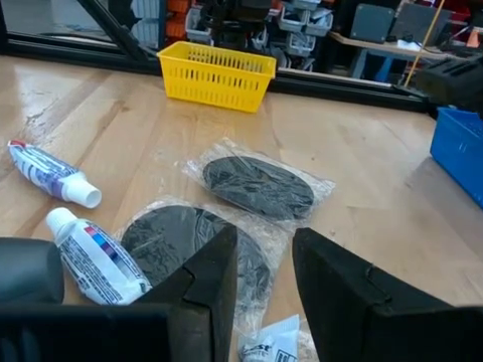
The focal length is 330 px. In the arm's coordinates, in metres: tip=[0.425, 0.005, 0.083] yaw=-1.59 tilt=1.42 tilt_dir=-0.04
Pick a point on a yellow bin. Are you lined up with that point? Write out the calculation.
Yellow bin: at (220, 76)
Going straight down, the gripper lands: below the picture
Gap right in the picture ≈ -0.024 m
Gap up in the picture ≈ 0.342 m
Picture right, in the arm's axes = (cos(yaw), sin(yaw)) = (cos(-1.59), sin(-1.59)) = (-0.019, -1.000)
Picture up, in the arm's axes = (-sin(yaw), cos(yaw)) = (1.000, -0.019)
Move = gap right · picture right + gap up · picture up = -0.024 · (-0.019, -1.000) + 0.342 · (1.000, -0.019) = (0.342, 0.018) m
New position = tip + move = (0.425, 0.005) + (0.342, 0.018) = (0.767, 0.023) m
Length of the move = √(0.342² + 0.018²) = 0.342 m
Lined up (within 0.02 m)? 0.342 ≥ 0.02, so no
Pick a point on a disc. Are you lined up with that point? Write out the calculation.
Disc: at (254, 184)
Going straight down, the gripper lands: below the picture
Gap right in the picture ≈ 0.017 m
Gap up in the picture ≈ 0.159 m
Picture right, in the arm's axes = (cos(yaw), sin(yaw)) = (cos(-1.59), sin(-1.59)) = (-0.019, -1.000)
Picture up, in the arm's axes = (-sin(yaw), cos(yaw)) = (1.000, -0.019)
Move = gap right · picture right + gap up · picture up = 0.017 · (-0.019, -1.000) + 0.159 · (1.000, -0.019) = (0.159, -0.020) m
New position = tip + move = (0.425, 0.005) + (0.159, -0.020) = (0.584, -0.015) m
Length of the move = √(0.159² + (-0.020)²) = 0.160 m
Lined up (within 0.02 m)? 0.160 ≥ 0.02, so no
